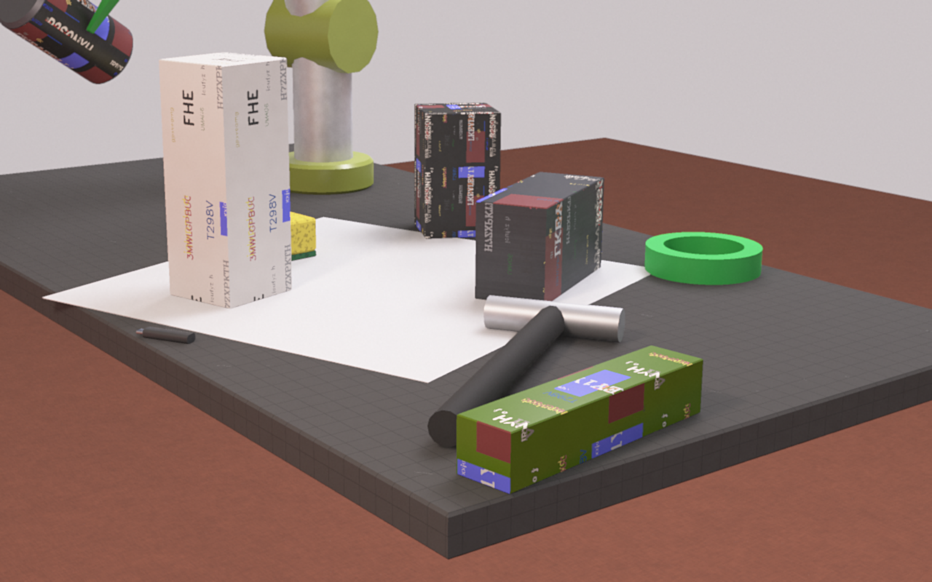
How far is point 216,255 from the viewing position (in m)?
1.198

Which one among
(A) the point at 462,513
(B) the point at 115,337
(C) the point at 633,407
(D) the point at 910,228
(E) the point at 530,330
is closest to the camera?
(A) the point at 462,513

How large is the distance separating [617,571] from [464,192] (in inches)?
54.89

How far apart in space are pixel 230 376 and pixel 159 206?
0.614 meters

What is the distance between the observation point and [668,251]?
1316 millimetres

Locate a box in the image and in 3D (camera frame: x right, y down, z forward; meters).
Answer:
[226, 177], at (-0.198, -0.094, 1.174)

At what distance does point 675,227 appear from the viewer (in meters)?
5.501

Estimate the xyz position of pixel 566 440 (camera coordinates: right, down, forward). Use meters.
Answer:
(0.061, 0.091, 0.864)

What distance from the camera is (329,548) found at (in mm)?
2749

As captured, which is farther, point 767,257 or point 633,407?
point 767,257

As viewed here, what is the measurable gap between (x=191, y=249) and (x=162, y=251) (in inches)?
7.76

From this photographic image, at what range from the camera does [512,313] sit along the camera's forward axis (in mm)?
1135

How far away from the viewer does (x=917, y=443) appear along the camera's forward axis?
10.873 feet

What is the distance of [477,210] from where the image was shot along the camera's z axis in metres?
1.220

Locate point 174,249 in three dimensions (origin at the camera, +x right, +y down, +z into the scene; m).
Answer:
(-0.252, -0.036, 1.228)

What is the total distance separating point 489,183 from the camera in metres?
1.456

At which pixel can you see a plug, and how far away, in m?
[167, 335], 1.112 m

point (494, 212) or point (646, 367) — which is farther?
point (494, 212)

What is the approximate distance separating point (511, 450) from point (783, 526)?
2.164m
